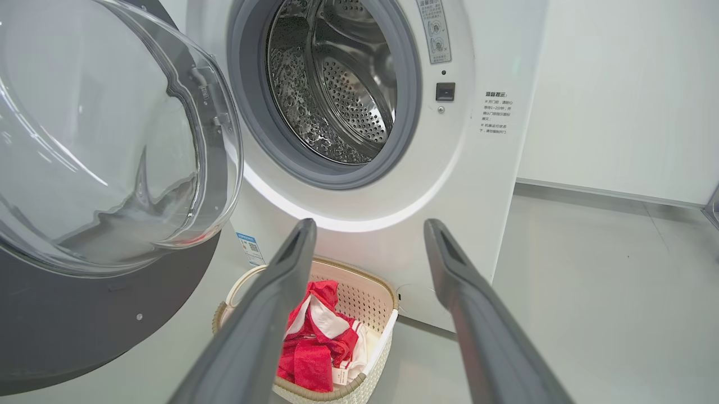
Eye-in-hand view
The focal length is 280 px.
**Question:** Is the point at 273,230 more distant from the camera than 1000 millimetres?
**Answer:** No.

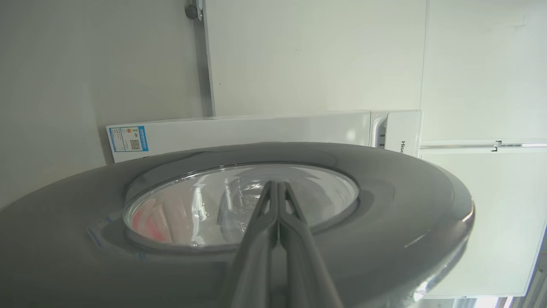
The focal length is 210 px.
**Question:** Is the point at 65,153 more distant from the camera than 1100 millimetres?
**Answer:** No.

